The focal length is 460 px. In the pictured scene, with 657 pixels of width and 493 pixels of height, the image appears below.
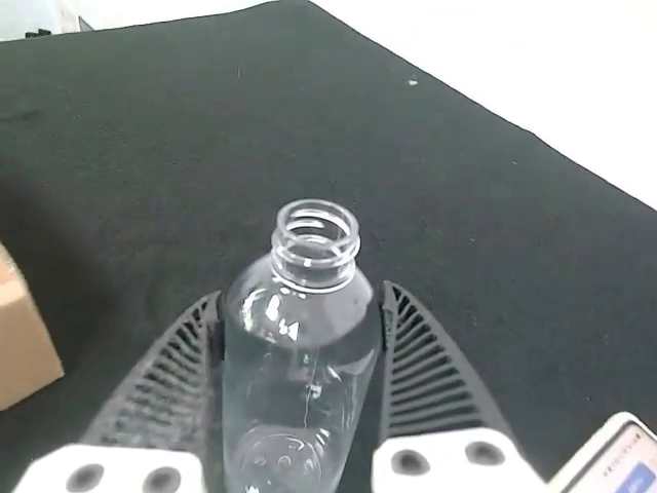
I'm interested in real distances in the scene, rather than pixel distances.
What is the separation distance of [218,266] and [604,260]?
22.9 cm

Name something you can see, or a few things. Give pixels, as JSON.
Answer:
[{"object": "clear bottle", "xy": [304, 340]}]

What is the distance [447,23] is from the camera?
44.5 cm

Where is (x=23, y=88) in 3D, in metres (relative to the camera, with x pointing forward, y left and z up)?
(0.314, 0.201, 0.103)

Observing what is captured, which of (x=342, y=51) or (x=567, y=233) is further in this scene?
(x=342, y=51)

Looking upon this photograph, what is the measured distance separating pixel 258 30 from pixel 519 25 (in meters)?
0.233

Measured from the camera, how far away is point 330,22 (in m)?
0.475

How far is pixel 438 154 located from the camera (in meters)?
0.339

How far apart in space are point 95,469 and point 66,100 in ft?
0.991

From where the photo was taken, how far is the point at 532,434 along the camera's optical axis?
20.2 centimetres

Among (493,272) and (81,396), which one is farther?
(493,272)

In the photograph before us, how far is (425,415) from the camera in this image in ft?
0.291

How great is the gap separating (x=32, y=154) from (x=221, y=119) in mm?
117

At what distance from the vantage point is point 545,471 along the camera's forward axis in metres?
0.192

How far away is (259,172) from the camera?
0.960 feet

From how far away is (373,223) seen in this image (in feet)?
0.906

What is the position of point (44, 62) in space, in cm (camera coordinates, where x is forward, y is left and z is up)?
(33.9, 20.2, 13.1)

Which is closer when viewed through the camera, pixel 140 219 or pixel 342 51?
pixel 140 219
